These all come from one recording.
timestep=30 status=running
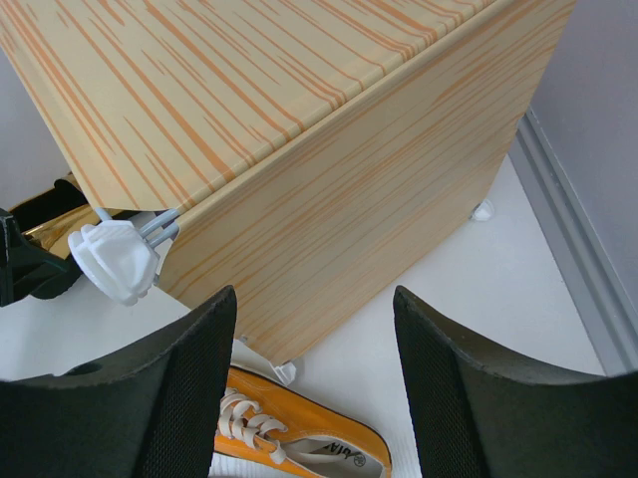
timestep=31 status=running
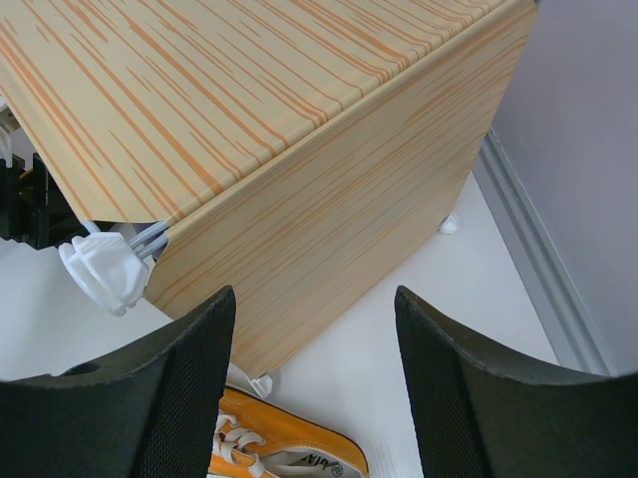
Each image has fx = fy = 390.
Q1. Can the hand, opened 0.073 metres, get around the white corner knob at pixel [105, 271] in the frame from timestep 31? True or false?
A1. True

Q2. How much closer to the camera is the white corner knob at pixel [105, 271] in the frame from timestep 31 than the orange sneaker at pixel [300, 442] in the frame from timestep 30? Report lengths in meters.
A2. 0.217 metres

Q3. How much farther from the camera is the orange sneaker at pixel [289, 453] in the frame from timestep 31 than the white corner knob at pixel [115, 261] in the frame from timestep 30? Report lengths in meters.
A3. 0.227 metres

